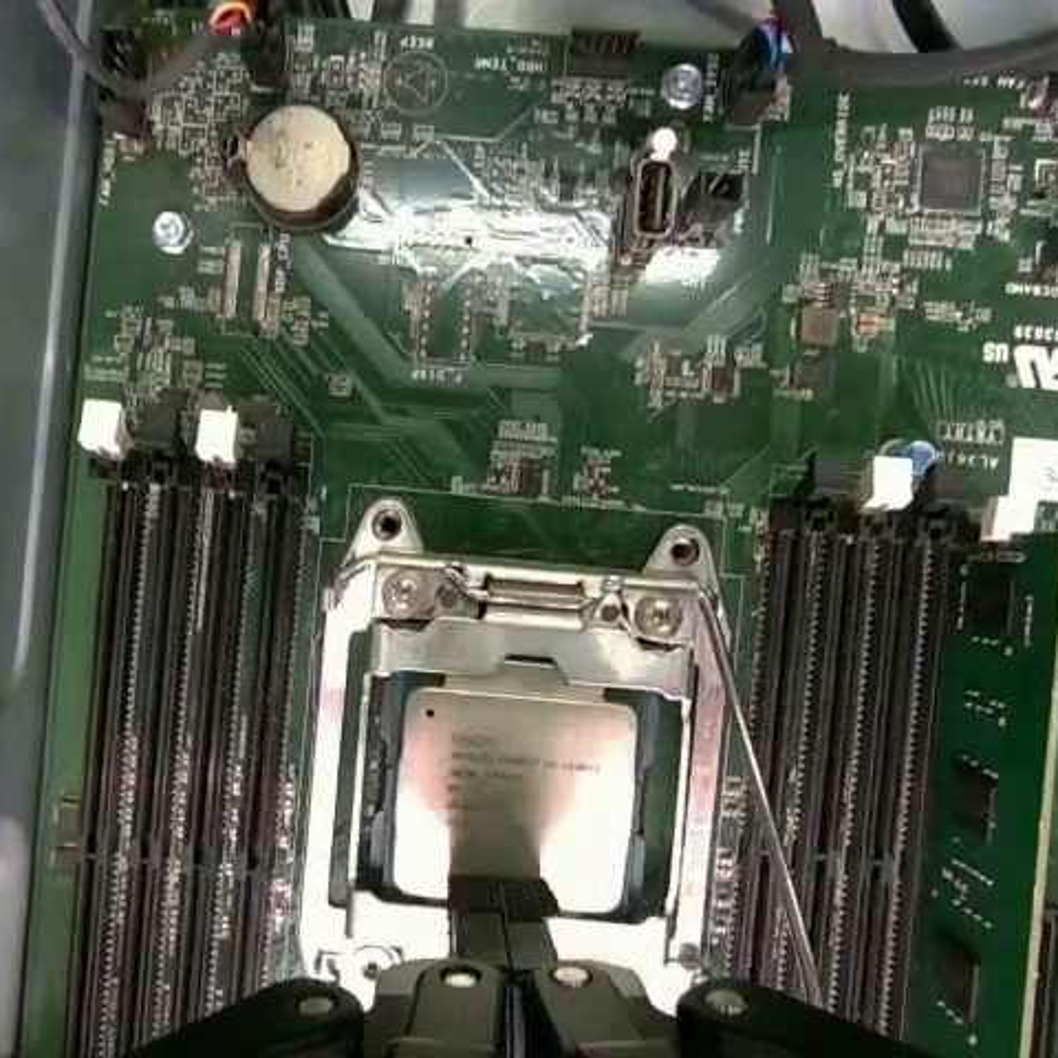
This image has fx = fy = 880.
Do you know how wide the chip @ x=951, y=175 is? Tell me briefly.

Best guess: 1.1 centimeters.

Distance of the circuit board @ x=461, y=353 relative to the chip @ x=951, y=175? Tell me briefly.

9.8 centimeters or so.

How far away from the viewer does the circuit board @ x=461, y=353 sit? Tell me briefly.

It's about 16.6 centimeters away.

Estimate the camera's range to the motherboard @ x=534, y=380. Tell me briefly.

I'd say 16.5 centimeters.

